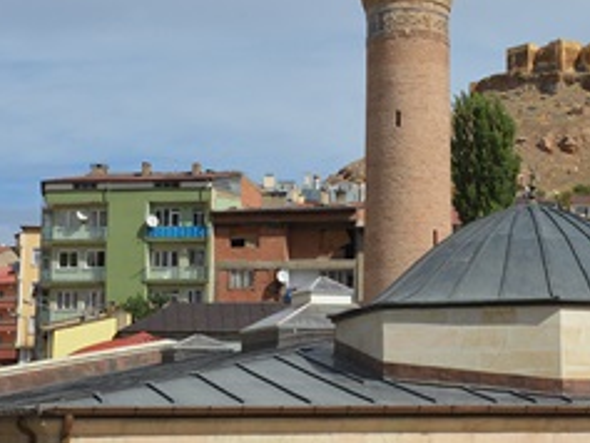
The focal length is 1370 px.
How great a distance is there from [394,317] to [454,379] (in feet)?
4.19

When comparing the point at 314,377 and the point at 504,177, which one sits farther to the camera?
the point at 504,177

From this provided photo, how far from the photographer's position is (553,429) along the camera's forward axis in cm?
1742

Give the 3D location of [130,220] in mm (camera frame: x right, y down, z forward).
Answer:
(-9068, -91, 78913)

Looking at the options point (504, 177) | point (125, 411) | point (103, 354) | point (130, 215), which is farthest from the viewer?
point (130, 215)

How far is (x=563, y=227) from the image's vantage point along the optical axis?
70.4 ft

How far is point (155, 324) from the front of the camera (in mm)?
59617

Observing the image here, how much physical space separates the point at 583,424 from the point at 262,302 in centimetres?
5062

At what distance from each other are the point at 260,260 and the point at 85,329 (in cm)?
1996

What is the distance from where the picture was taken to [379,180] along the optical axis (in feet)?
153

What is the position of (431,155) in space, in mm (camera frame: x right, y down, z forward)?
(4616, -2231, 46302)

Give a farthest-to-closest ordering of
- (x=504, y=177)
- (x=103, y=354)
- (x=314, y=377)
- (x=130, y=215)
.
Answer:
(x=130, y=215) → (x=504, y=177) → (x=103, y=354) → (x=314, y=377)

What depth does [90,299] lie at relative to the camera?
80.1 meters

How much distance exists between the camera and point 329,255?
73357 millimetres

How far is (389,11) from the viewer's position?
153ft

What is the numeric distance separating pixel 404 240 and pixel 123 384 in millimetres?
27603

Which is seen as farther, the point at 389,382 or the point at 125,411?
the point at 389,382

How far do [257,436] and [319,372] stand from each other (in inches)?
120

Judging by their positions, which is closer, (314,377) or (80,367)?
(314,377)

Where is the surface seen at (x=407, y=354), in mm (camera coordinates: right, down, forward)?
(1592, 1897, 19559)

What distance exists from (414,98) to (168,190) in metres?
33.8

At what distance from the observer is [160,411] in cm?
1633

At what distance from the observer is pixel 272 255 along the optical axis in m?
74.6
